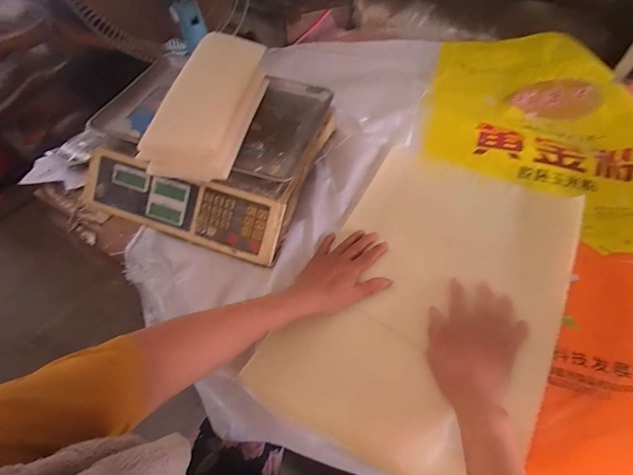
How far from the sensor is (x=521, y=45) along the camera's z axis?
714 millimetres

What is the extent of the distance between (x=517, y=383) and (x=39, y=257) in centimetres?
143.3

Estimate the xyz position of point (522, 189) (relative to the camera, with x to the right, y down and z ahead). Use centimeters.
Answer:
(34.2, -8.0, 54.4)

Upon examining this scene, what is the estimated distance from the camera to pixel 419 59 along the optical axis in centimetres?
75.6

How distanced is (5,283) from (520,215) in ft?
5.05

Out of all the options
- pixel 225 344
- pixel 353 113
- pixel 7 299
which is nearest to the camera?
pixel 225 344

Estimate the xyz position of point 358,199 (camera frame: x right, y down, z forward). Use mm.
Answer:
(74, -66, 570)

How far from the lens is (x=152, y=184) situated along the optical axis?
0.51 m

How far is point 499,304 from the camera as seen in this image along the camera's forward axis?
17.26 inches

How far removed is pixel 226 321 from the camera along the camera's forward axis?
1.265 feet

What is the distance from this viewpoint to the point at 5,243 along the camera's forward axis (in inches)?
47.00

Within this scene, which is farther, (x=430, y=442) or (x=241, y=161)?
(x=241, y=161)

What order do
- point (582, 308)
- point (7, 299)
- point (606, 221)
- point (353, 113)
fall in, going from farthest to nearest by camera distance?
point (7, 299) > point (353, 113) > point (606, 221) > point (582, 308)

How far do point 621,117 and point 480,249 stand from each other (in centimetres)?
38.1

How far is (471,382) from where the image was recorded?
362mm

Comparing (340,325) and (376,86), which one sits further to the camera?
(376,86)

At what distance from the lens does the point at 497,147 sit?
1.903 ft

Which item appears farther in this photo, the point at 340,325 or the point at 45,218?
the point at 45,218

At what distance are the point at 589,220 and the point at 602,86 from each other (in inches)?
11.63

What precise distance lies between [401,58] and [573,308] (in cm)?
62.9

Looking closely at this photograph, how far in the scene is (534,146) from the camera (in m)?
0.57

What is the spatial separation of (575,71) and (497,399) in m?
0.66

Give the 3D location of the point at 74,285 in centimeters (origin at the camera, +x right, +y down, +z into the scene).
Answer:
(-82.2, 16.3, 111.4)
